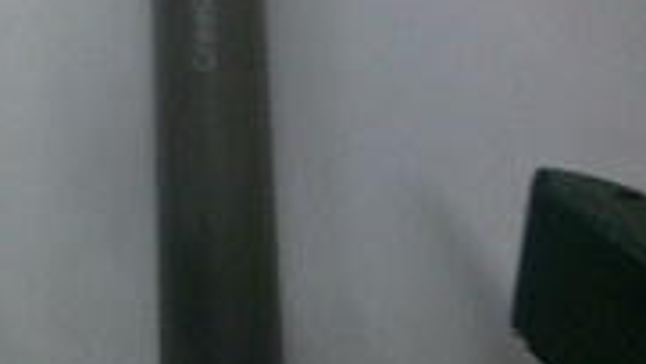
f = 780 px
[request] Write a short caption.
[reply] A blurry close-up of a dark, straight strip with pale lettering on a plain greyish surface, with a dark gripper part at the right edge.
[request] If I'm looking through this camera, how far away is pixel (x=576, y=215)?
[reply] 8.8 centimeters
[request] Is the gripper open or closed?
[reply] It can't be told for sure, as only one dark part that looks like a gripper finger is in view.
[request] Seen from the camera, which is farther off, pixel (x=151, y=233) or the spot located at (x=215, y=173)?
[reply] pixel (x=151, y=233)
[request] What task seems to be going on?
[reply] The gripper may be approaching or moving near a long item on a plain surface, but the exact task isn't clear.
